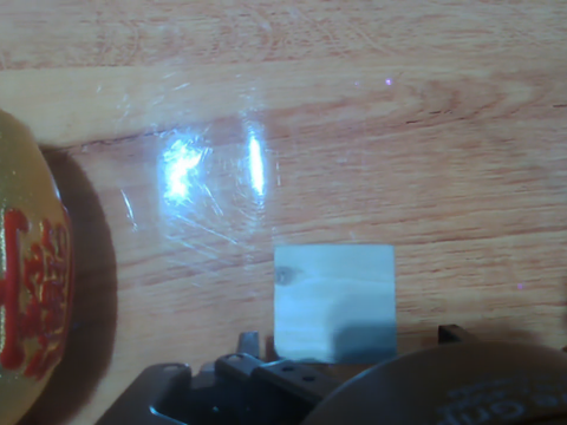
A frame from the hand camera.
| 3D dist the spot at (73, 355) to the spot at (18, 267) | 9.8 cm |
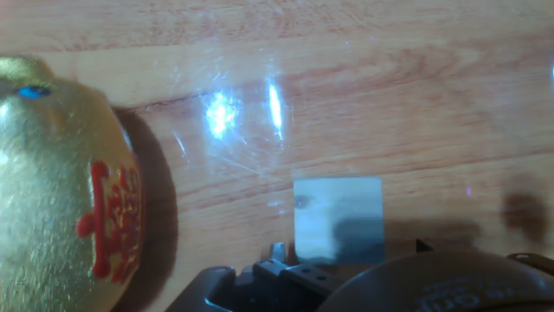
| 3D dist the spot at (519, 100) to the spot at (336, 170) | 13.2 cm |
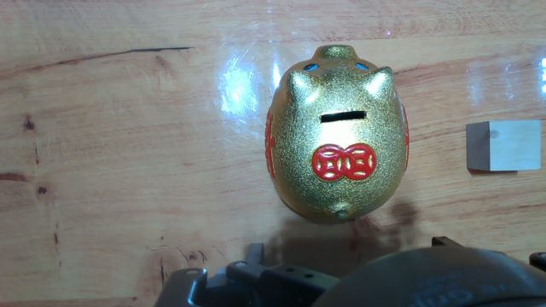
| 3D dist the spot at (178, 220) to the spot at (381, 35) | 30.2 cm |
